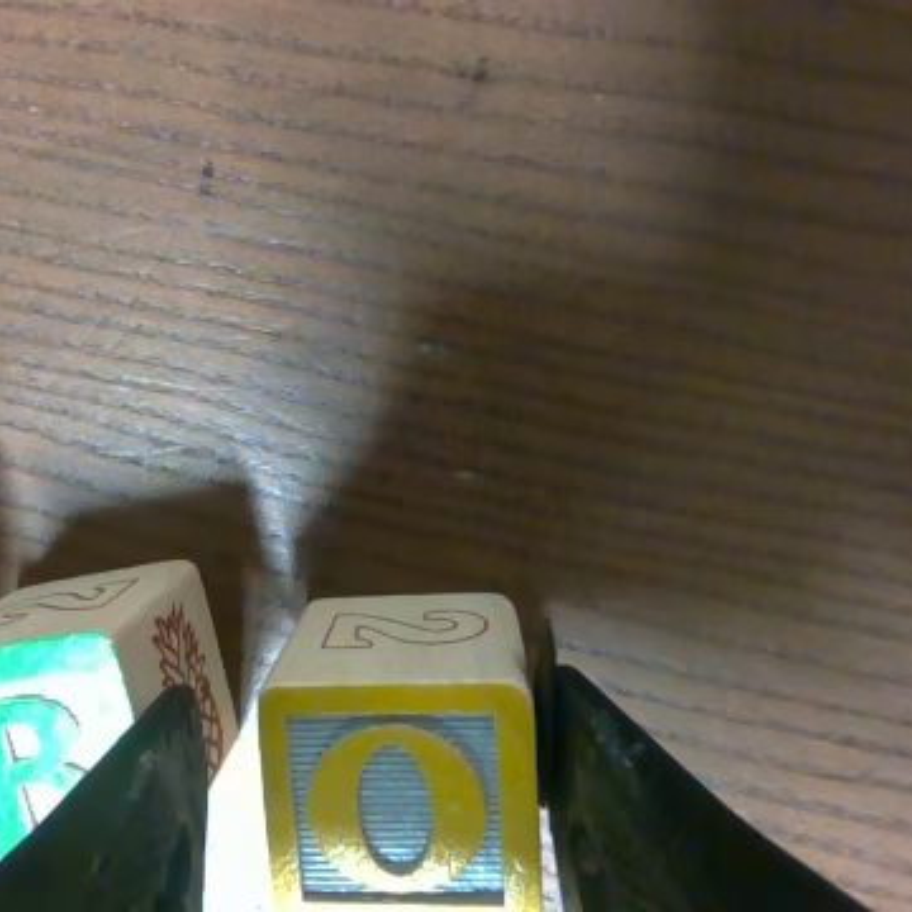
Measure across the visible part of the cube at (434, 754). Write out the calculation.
True span ≈ 2.9 cm
Endpoints: (262, 760), (535, 751)
Span in pixels = √((535 − 262)² + (760 − 751)²) = 273 px
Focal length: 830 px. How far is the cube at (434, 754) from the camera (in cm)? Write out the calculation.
Distance = focal length × true span / span in pixels = 830 × 2.9 / 273 = 8.8 cm
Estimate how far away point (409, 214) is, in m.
0.109
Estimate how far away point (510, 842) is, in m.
0.085
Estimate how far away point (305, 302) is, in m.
0.112
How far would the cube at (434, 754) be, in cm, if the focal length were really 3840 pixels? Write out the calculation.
Distance = focal length × true span / span in pixels = 3840 × 2.9 / 273 = 40.8 cm
